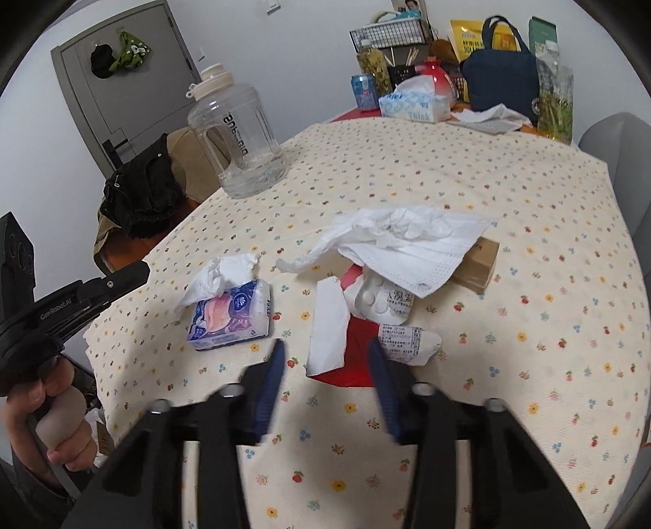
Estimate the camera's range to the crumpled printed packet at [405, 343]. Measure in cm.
15.2 centimetres, roughly.
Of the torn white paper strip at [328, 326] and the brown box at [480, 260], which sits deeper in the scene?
That would be the brown box.
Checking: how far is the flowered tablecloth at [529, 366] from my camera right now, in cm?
It's roughly 11.3 centimetres from the lens.
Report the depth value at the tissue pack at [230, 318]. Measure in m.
0.186 metres.
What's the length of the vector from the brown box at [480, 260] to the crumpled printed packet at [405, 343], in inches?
Estimated: 2.9 inches.
